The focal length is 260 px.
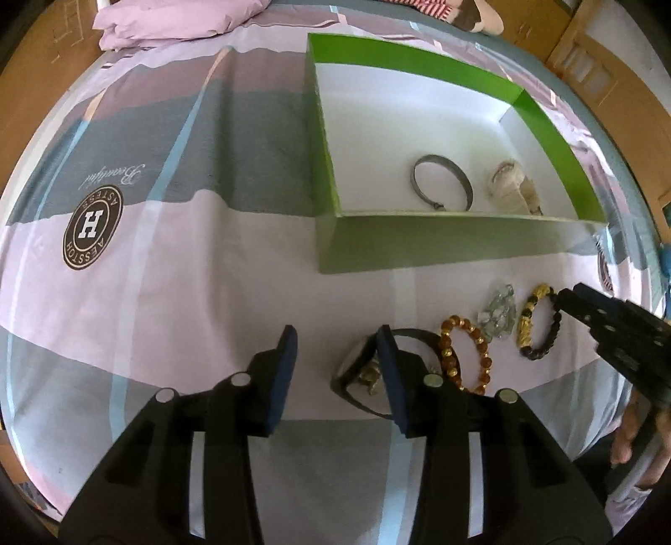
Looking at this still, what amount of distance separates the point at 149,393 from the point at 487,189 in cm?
31.5

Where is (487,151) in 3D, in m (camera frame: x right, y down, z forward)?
(0.168, -0.128, 0.230)

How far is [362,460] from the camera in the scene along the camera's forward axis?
0.122 meters

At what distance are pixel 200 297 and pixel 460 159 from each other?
0.247m

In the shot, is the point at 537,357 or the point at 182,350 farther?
the point at 537,357

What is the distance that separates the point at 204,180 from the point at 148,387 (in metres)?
0.141

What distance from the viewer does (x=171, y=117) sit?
192 millimetres

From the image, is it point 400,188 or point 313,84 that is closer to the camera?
point 313,84

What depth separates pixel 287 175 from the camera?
7.10 inches

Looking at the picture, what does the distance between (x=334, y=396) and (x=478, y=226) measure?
0.398 ft

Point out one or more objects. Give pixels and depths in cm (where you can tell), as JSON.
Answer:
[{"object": "metal bangle", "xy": [443, 182]}, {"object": "clear pendant", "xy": [499, 315]}, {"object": "script", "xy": [113, 176]}, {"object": "green box", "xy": [420, 243], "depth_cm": 13.0}, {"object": "amber bracelet", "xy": [466, 356]}, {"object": "watch", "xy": [342, 383], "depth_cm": 13.8}]

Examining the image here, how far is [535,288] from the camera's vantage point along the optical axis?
180 millimetres

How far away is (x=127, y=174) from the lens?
0.163 meters

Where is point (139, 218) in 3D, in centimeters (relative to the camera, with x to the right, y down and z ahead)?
(-14.9, -3.7, 15.2)

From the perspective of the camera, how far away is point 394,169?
7.70 inches

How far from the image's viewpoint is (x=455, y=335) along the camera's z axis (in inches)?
6.16

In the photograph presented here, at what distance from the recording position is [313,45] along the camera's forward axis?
0.166m

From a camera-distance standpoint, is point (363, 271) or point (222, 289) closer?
point (222, 289)
